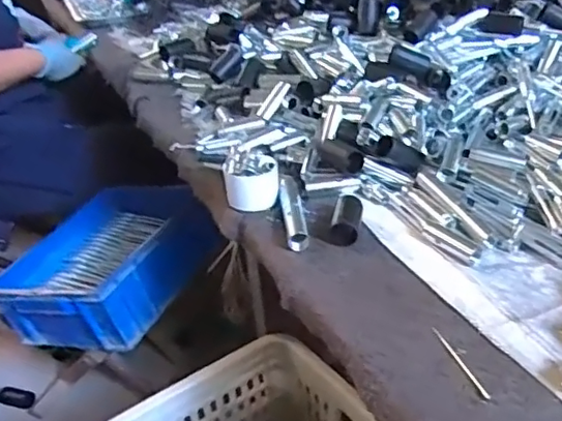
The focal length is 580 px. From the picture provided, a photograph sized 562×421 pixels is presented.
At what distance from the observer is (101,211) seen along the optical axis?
1.27 metres

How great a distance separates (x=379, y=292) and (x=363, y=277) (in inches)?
1.10

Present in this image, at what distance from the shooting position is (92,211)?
1256mm

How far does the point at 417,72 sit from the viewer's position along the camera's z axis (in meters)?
0.88

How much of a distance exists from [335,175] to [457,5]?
482 millimetres

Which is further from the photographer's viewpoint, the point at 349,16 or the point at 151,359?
the point at 151,359

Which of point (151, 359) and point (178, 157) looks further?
point (151, 359)

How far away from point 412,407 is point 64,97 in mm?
1081

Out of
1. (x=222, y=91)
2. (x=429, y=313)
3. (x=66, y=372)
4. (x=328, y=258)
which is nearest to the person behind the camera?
(x=429, y=313)

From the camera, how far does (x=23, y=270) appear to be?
1.11 m

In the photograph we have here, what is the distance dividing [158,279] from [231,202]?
0.34 meters

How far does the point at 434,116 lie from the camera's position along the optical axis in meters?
0.82

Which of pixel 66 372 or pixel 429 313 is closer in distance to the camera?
pixel 429 313

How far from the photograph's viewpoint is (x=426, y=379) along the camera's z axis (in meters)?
0.48

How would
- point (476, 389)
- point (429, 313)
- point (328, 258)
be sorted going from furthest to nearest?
point (328, 258) → point (429, 313) → point (476, 389)

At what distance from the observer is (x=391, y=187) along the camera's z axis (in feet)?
2.40

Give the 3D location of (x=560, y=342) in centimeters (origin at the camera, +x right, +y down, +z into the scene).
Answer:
(25.8, 12.3, 50.8)

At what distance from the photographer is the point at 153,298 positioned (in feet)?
3.30

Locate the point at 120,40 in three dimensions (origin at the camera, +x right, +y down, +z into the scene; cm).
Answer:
(-34.2, -36.8, 131.4)

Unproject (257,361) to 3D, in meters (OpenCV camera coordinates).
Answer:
(-0.034, 0.230, 0.893)

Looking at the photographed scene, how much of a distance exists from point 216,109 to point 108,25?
61.6 centimetres

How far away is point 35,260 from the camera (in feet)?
3.73

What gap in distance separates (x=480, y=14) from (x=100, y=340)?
83.1 cm
